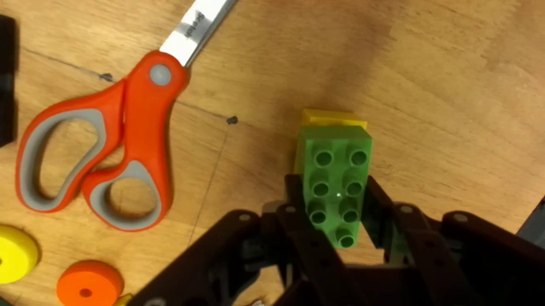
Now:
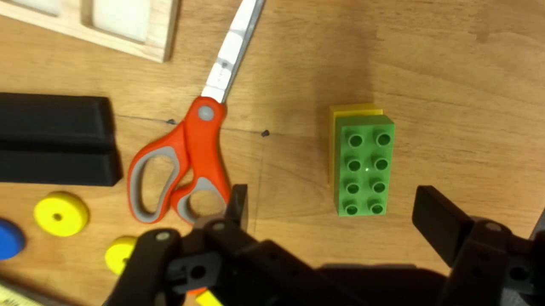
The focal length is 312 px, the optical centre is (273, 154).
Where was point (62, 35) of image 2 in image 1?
out of view
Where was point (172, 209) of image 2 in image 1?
[81, 197]
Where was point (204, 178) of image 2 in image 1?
[138, 162]
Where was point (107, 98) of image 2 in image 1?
[14, 20]
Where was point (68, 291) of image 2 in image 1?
out of view
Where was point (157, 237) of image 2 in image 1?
on the gripper
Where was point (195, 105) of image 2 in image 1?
[147, 60]
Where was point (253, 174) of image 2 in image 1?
[205, 169]
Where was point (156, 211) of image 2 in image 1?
[57, 197]
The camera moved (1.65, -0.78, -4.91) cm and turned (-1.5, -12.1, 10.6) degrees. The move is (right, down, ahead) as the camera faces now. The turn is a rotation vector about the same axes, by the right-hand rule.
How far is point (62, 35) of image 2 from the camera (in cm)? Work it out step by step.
In image 1: out of view, so can't triangulate
Depth ≈ 20.4 cm
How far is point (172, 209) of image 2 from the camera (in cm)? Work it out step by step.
In image 1: (81, 197)
Lens distortion: small
With the camera's turn undone = (81, 197) rotated by (1.5, 12.1, -10.6) degrees = (172, 211)
Shift in y = 211 − 209 = 2 px, too small to triangulate
Depth ≈ 25.6 cm
